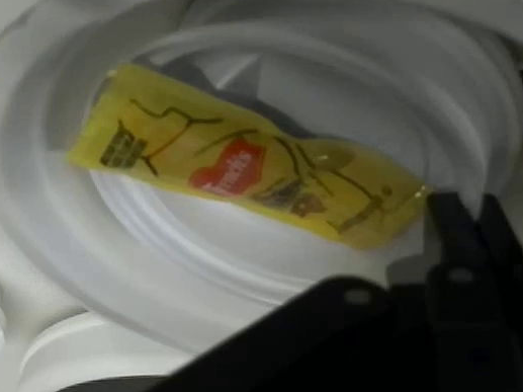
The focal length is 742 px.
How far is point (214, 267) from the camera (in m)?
0.214
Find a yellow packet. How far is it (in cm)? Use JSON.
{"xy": [258, 158], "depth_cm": 16.9}
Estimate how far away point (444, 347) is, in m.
0.100
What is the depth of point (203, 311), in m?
0.216
